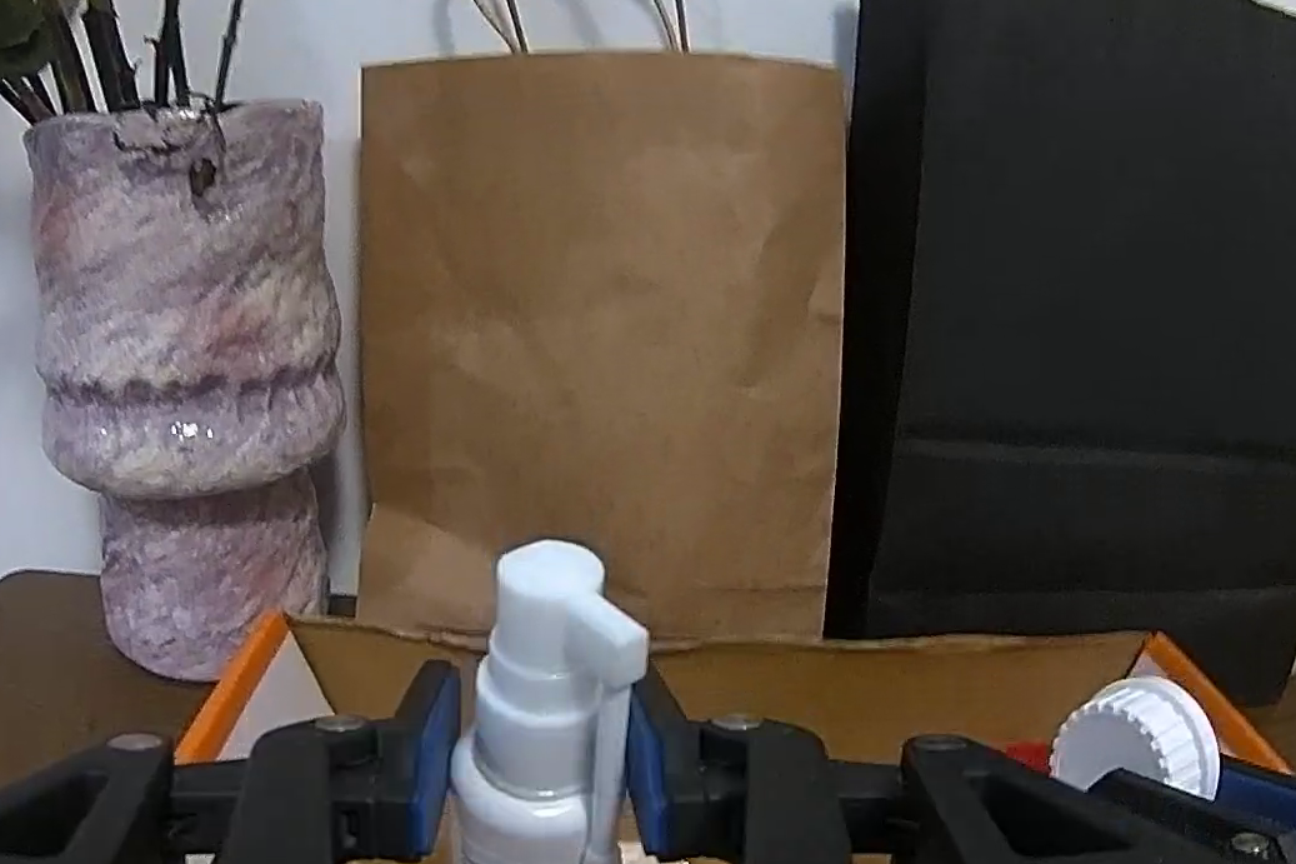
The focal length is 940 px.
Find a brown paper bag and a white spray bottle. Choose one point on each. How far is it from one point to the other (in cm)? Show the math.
Brown paper bag: at (598, 246), depth ≈ 36.1 cm
White spray bottle: at (535, 777), depth ≈ 12.0 cm
Gap in the image plane ≈ 12.7 cm
Depth gap = 36.1 - 12.0 = 24.1 cm
Straight-line distance = √(gap in the image plane² + depth gap²) = √(12.7² + 24.1²) = 27.2 cm
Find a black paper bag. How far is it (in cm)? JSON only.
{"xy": [1119, 184], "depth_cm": 29.6}
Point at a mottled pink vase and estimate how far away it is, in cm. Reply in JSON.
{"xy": [188, 308], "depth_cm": 31.5}
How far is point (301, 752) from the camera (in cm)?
9.6
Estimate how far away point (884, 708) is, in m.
0.305
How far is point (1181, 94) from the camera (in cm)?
28.3
